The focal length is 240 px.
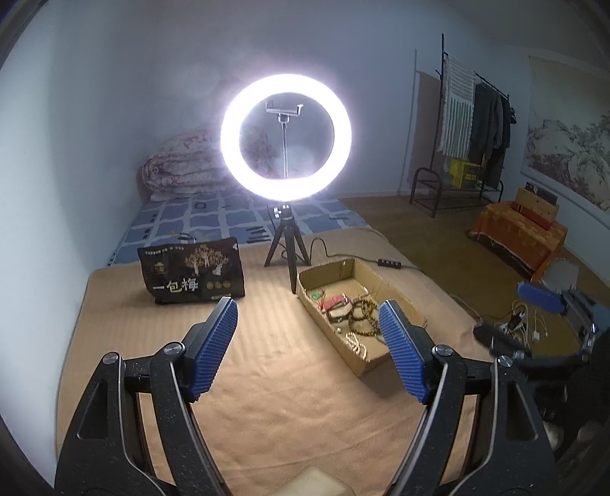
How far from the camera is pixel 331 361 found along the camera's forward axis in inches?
15.26

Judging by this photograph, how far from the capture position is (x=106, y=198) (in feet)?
2.041

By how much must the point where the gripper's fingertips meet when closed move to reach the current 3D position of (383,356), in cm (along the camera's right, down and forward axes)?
(12.6, 15.2, 20.5)

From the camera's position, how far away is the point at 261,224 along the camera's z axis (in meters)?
0.875

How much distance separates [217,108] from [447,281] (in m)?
1.714

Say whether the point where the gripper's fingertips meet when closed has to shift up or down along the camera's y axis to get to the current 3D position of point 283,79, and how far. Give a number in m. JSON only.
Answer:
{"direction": "up", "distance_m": 0.329}

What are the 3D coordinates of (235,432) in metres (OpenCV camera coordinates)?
(-0.106, 0.290, 0.256)

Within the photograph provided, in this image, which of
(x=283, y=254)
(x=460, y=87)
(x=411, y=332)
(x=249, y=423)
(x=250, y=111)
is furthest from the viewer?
(x=460, y=87)

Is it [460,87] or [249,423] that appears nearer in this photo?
[249,423]

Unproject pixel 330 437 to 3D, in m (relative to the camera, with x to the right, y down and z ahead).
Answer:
(0.037, 0.295, 0.261)

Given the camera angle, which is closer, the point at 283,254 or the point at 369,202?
the point at 283,254

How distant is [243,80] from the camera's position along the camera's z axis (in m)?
1.236

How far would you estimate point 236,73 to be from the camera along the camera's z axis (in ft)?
3.921

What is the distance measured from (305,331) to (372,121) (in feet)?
6.158

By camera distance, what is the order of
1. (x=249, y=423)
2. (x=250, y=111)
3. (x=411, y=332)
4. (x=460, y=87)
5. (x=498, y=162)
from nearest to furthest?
(x=411, y=332) → (x=249, y=423) → (x=250, y=111) → (x=460, y=87) → (x=498, y=162)

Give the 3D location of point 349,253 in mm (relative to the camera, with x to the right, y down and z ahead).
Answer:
(133, 36, 706)

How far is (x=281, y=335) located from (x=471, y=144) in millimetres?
2580

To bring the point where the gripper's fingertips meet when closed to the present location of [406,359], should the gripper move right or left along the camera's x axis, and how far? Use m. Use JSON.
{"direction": "right", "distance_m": 0.041}

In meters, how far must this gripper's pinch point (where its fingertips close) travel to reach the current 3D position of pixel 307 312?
0.383

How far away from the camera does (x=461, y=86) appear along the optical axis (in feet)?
4.623

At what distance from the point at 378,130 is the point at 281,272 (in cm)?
175.7

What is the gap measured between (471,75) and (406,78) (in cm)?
68.7

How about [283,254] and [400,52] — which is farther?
[400,52]

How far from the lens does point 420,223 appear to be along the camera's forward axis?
1.701m

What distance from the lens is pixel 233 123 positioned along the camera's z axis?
1.275 feet

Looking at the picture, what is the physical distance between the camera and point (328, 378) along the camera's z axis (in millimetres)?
356

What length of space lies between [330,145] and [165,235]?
2.221 ft
